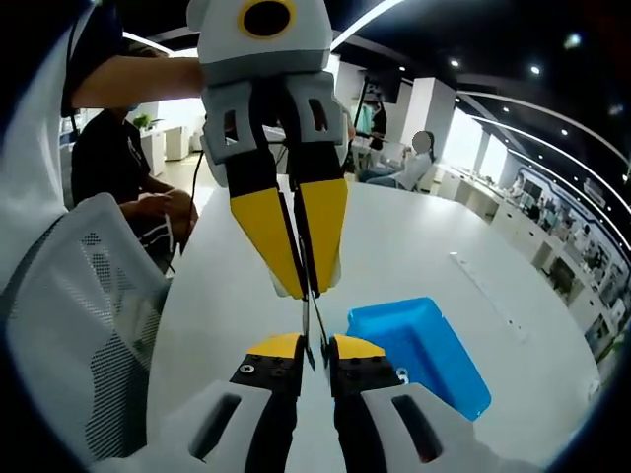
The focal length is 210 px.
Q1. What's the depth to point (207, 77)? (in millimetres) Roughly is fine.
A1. 82mm.

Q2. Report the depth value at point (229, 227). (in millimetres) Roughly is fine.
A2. 378mm.

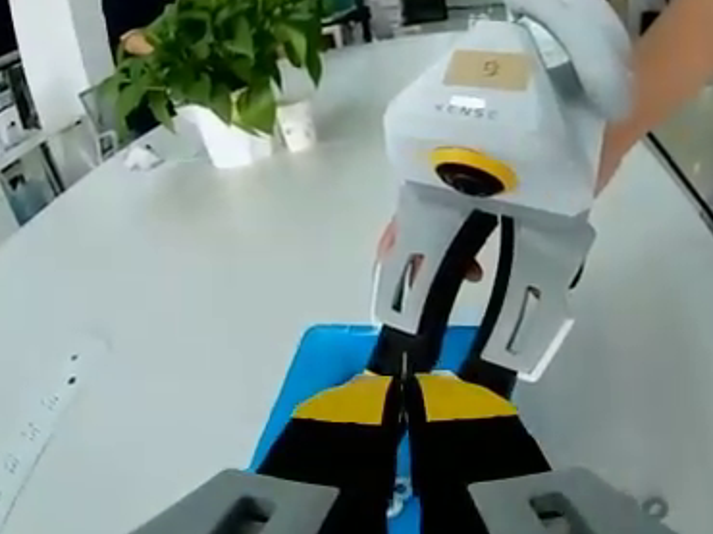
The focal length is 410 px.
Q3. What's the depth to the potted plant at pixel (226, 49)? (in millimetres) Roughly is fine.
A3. 458mm.

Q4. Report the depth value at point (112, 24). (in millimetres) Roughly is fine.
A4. 1033mm.

